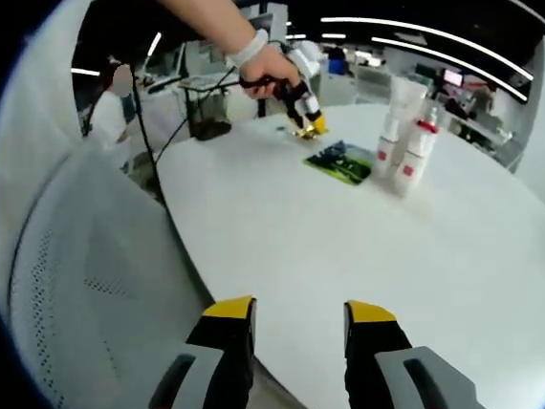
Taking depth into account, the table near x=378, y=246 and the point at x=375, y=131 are 45.0 centimetres apart.
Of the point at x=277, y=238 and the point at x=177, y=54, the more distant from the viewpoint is the point at x=177, y=54.
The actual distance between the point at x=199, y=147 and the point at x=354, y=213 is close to 36.4 centimetres.
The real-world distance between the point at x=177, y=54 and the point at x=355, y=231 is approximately 152.0 centimetres.
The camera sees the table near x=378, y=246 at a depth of 21.7 centimetres.
